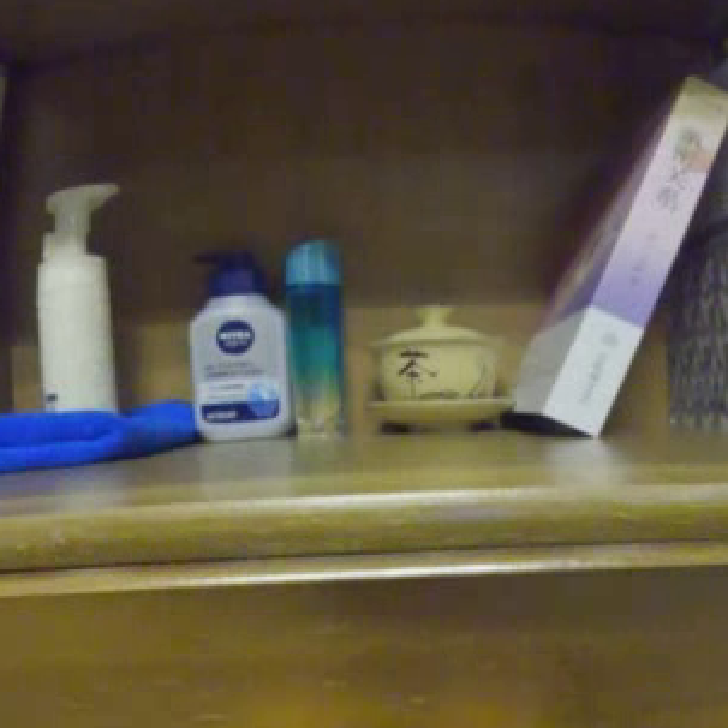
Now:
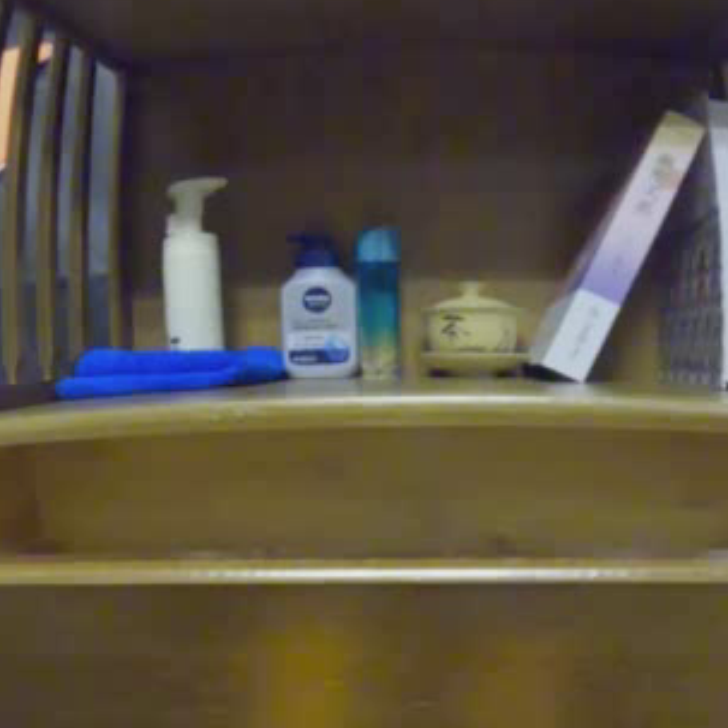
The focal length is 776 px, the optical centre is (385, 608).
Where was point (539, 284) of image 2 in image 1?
[520, 308]
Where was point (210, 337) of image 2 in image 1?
[97, 391]
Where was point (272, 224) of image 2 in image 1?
[176, 243]
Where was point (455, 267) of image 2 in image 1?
[410, 290]
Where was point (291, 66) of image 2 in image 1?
[202, 53]
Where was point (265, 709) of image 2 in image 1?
moved
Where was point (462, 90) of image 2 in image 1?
[411, 73]
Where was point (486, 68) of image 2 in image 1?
[440, 48]
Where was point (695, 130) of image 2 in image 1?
[725, 101]
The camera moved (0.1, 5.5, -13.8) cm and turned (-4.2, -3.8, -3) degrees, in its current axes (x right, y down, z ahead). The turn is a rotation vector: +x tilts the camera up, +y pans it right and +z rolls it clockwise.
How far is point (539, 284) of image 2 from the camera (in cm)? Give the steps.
Match in image 1: (520, 308)
Lens distortion: too large to triangulate
Depth by eye ≈ 58.1 cm
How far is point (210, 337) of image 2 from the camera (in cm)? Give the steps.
Match in image 1: (97, 391)
Lens distortion: too large to triangulate
Depth by eye ≈ 54.4 cm
